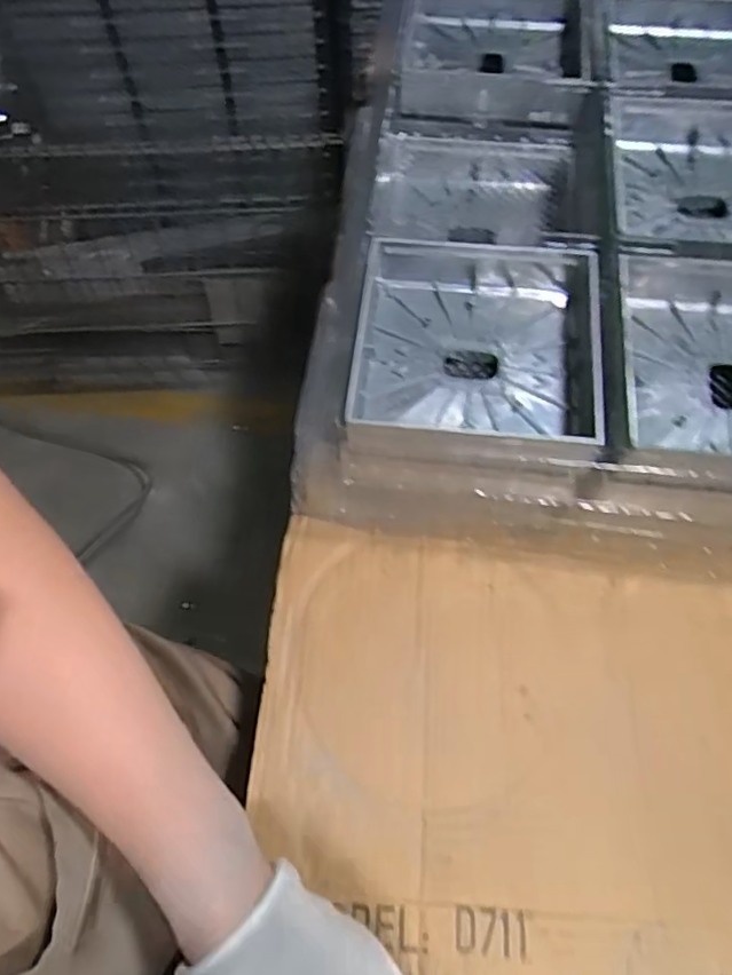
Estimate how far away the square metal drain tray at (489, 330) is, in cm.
40.0
